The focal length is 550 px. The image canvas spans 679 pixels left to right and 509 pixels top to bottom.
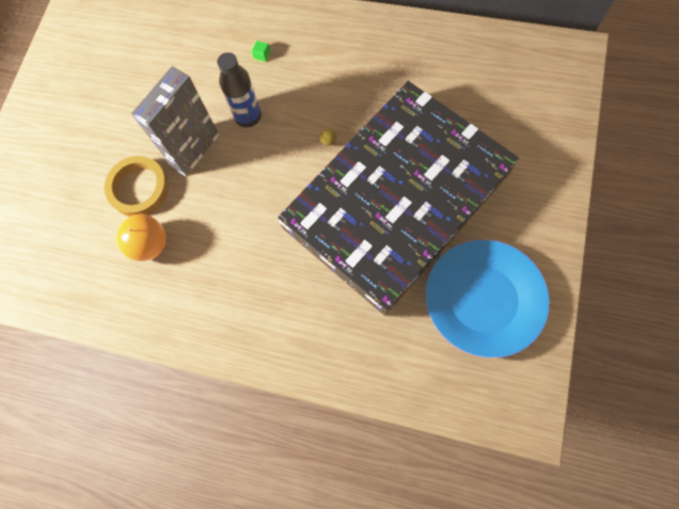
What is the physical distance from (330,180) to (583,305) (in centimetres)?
92.9

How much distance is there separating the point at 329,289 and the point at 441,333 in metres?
0.178

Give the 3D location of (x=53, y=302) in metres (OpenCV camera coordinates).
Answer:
(-0.456, 0.077, 0.853)

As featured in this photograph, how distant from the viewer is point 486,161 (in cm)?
83.0

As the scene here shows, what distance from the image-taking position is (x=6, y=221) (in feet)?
2.939

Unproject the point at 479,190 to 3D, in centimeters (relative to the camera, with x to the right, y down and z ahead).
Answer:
(20.7, -9.5, 81.8)

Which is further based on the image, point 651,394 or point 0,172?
point 651,394

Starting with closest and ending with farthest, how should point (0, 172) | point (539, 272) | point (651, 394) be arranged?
1. point (539, 272)
2. point (0, 172)
3. point (651, 394)

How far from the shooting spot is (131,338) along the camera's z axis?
831 mm

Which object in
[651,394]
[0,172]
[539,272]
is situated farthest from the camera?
[651,394]

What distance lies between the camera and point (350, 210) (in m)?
0.817

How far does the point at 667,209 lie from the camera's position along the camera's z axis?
1518mm

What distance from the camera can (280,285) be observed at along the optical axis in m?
0.846

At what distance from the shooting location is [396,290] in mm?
780

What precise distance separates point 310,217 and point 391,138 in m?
0.178

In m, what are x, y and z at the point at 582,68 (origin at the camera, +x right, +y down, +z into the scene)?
(0.404, -0.310, 0.930)

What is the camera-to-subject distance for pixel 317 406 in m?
1.408

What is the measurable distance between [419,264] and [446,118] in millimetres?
238

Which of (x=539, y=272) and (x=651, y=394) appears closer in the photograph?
(x=539, y=272)

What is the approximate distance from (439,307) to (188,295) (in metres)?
0.385

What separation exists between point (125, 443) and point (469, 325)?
1.022m

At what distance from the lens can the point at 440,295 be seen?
82.1 centimetres
